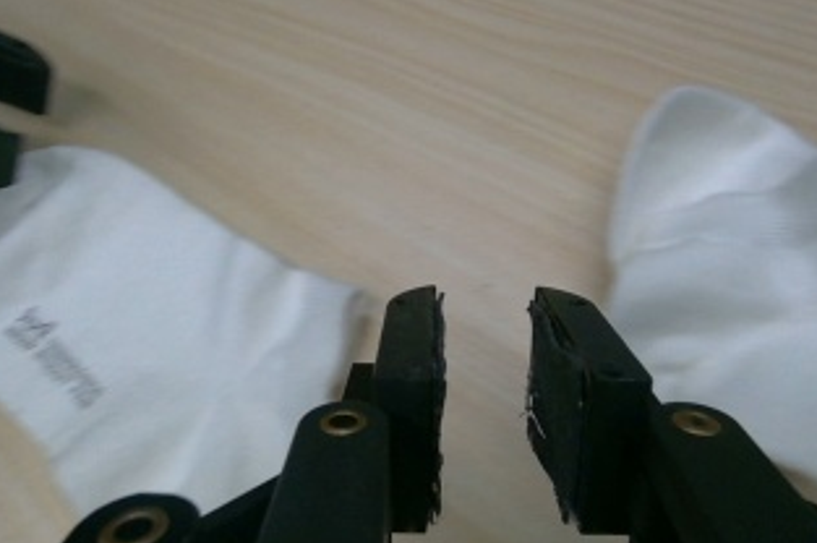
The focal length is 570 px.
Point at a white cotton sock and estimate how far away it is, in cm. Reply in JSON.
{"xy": [150, 340], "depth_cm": 16.6}
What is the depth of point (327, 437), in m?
0.067
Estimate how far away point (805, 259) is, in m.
0.140
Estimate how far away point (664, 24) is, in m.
0.208
